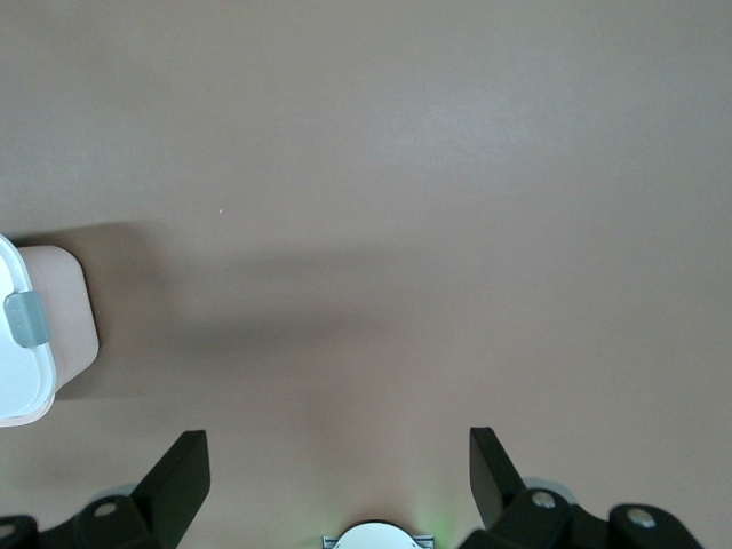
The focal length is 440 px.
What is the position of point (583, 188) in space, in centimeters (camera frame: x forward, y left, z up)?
(59.5, -29.1, 11.9)

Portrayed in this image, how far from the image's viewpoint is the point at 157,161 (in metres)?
0.622

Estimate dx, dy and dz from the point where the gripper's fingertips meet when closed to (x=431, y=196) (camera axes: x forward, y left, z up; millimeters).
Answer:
(446, -97, 170)

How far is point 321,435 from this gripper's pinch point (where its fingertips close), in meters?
0.570

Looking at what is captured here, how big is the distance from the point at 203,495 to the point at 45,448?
793 millimetres

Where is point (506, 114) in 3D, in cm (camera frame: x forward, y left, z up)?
(58.1, -18.1, 21.3)

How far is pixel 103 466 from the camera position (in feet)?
2.413

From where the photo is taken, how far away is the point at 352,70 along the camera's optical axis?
58.1 cm

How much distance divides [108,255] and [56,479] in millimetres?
414

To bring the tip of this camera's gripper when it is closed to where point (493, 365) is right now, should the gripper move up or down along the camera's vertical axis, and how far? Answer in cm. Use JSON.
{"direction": "down", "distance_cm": 7.3}

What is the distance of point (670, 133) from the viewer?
574 mm

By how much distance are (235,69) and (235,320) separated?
0.354m

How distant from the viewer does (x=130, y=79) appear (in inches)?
23.63

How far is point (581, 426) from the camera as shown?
668 millimetres

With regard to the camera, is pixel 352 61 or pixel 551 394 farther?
pixel 551 394

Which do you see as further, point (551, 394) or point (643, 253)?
point (551, 394)

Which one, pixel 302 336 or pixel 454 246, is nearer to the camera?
pixel 454 246

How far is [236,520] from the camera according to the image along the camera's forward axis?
742 millimetres

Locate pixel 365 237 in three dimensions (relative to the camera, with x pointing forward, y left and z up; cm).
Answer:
(62.7, 0.5, 5.5)

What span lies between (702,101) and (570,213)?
0.211m

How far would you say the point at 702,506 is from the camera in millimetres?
683

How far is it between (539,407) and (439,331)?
0.638ft

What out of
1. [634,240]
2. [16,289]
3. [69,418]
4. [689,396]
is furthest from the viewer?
[69,418]

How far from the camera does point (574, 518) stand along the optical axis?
0.100 metres

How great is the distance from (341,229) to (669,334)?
1.622 feet

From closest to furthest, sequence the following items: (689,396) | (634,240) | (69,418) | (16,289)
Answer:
(16,289) → (634,240) → (689,396) → (69,418)

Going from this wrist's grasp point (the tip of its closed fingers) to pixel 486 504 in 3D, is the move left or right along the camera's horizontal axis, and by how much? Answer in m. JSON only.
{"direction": "right", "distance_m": 0.044}
